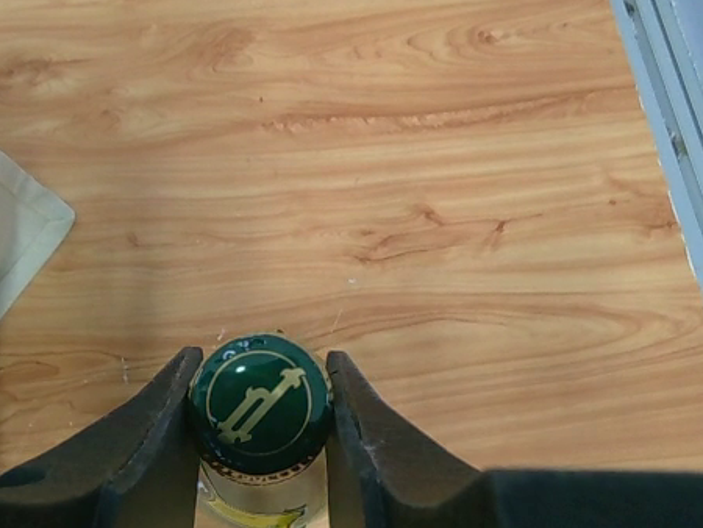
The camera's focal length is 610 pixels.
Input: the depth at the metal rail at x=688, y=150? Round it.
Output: 40 centimeters
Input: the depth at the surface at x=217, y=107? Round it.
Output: 35 centimeters
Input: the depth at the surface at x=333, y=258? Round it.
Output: 33 centimeters
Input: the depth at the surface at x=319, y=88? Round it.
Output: 36 centimeters
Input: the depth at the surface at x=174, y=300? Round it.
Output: 31 centimeters
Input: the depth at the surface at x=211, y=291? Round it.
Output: 31 centimeters
